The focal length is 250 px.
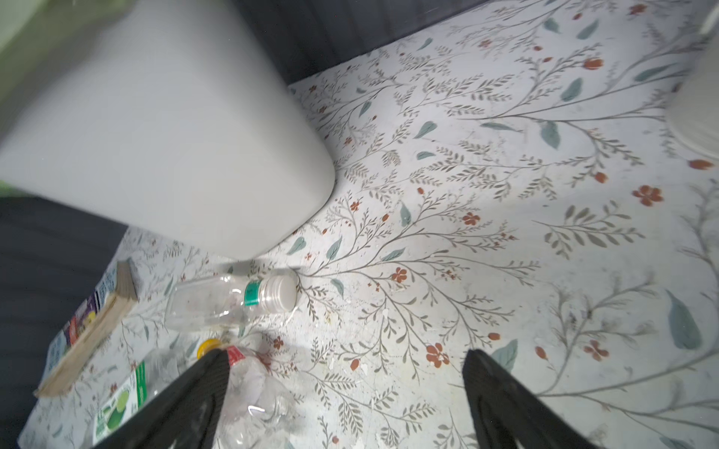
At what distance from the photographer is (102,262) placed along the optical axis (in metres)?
0.633

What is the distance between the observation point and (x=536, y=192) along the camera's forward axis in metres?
0.238

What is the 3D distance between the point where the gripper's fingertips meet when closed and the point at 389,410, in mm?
169

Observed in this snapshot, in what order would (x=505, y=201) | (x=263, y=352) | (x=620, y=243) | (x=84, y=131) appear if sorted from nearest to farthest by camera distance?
(x=84, y=131)
(x=620, y=243)
(x=505, y=201)
(x=263, y=352)

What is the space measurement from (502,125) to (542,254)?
0.471 feet

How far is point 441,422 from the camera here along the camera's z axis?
0.201m

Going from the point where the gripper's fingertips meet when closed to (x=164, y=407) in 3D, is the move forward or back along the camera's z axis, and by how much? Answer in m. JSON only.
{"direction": "back", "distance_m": 0.028}

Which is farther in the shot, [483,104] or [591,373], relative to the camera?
[483,104]

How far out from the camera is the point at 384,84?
405mm

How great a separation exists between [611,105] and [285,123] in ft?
1.030

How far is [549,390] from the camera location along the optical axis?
18.1 cm

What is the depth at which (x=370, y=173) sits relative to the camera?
0.342m

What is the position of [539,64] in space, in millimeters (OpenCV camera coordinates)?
(224, -168, 292)

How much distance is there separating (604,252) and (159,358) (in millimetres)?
545

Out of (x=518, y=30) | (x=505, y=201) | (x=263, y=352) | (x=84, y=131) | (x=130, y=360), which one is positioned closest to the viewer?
(x=84, y=131)

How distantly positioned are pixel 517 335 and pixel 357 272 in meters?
0.155

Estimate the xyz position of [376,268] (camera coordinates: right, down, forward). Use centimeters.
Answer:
(3.3, 5.1, 28.1)

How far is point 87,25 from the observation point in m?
0.129

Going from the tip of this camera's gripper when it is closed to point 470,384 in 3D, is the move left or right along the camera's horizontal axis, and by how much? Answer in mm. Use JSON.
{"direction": "right", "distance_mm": 46}

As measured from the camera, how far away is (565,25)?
297mm

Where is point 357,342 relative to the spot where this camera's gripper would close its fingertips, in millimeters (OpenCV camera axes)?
(12, 67, 162)

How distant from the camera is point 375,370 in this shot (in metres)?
0.238

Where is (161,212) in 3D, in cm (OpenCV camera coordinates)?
(-17.5, -0.6, 23.9)

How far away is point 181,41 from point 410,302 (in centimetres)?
26.5

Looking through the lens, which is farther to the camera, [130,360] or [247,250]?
[130,360]

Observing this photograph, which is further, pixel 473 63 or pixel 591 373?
pixel 473 63

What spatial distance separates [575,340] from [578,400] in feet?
0.118
